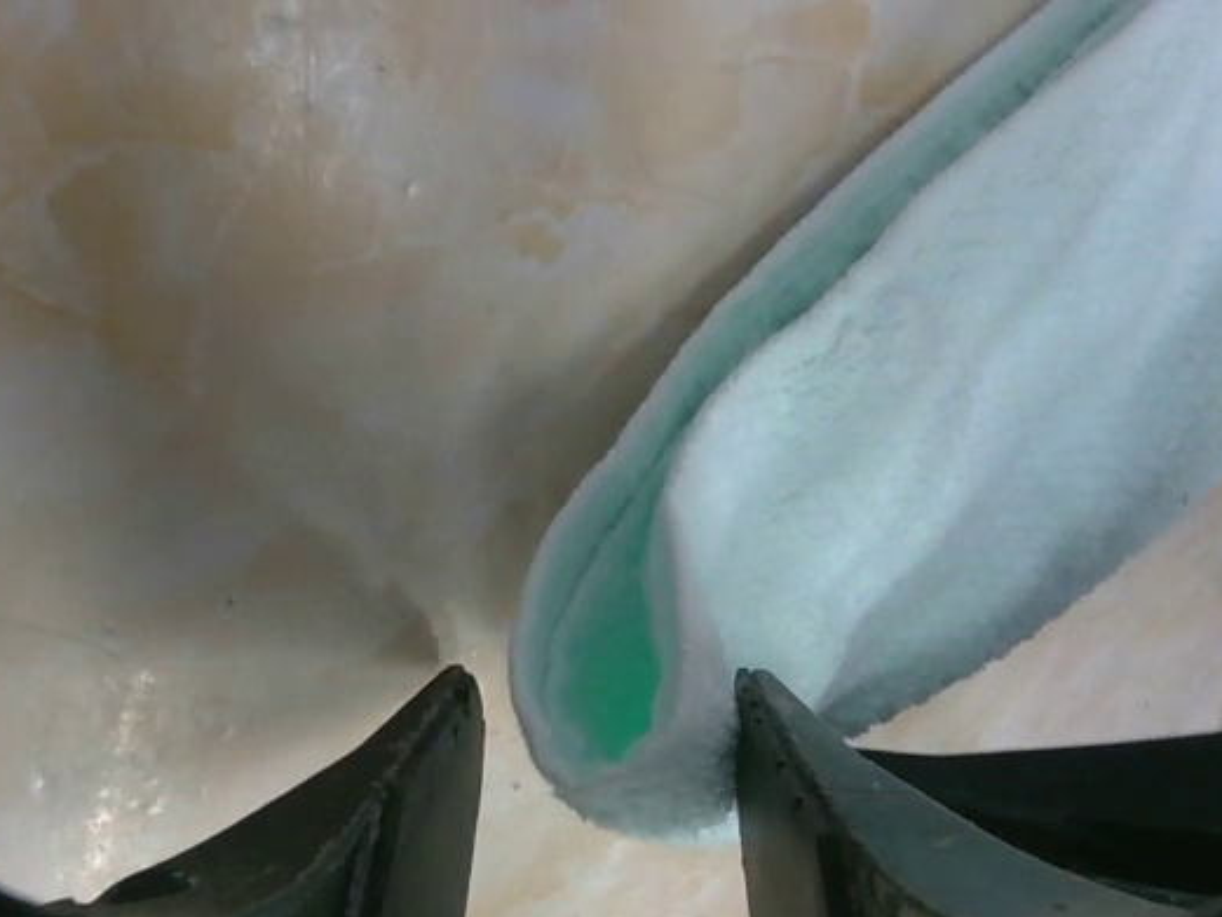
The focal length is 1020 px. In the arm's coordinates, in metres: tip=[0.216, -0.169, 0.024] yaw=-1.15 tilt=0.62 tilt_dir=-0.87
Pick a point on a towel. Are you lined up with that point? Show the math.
Towel: pixel (1103, 268)
Spot straight below the gripper: (605, 694)
Offset right in the image ≈ 0.098 m
Offset up in the image ≈ 0.042 m
Image right, in the arm's axes = (cos(yaw), sin(yaw)) = (cos(-1.15), sin(-1.15)) = (0.408, -0.913)
Image up, in the arm's axes = (-sin(yaw), cos(yaw)) = (0.913, 0.408)
Move = offset right * image right + offset up * image up = 0.098 * (0.408, -0.913) + 0.042 * (0.913, 0.408) = (0.078, -0.072) m
New position = tip + move = (0.216, -0.169) + (0.078, -0.072) = (0.294, -0.241) m
Distance to move = sqrt(0.078^2 + (-0.072)^2) = 0.106 m
Lined up (within 0.02 m)? 0.106 >= 0.02, so no
